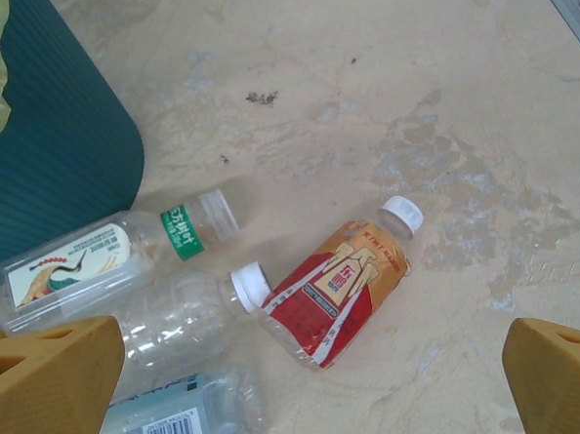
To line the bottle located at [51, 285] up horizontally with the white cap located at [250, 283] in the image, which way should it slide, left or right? right
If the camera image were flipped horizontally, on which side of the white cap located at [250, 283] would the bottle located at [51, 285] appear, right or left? right
